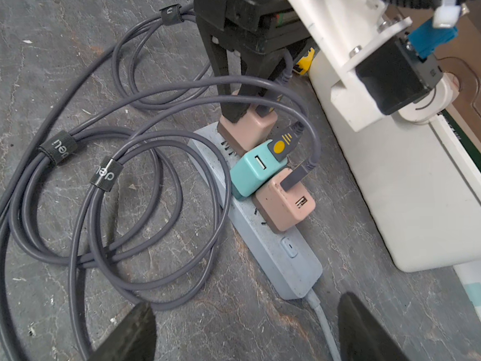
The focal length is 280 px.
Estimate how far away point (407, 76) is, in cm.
13.5
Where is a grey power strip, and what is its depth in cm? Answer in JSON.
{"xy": [275, 252], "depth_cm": 25.1}
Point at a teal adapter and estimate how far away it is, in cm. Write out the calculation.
Location: (252, 172)
Opposite edges: (245, 153), (267, 179)
Apparent span = √((267 − 245)² + (179 − 153)²) = 34 px
Actual span ≈ 2.7 cm
Depth = focal length × actual span / apparent span = 280 × 2.7 / 34 = 22.2 cm
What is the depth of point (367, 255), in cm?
33.9
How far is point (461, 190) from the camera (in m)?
0.27
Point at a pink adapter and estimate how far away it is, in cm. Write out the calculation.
Location: (284, 202)
Opposite edges: (264, 217), (304, 186)
Apparent span = √((304 − 264)² + (217 − 186)²) = 51 px
Actual span ≈ 4.5 cm
Depth = focal length × actual span / apparent span = 280 × 4.5 / 51 = 24.7 cm
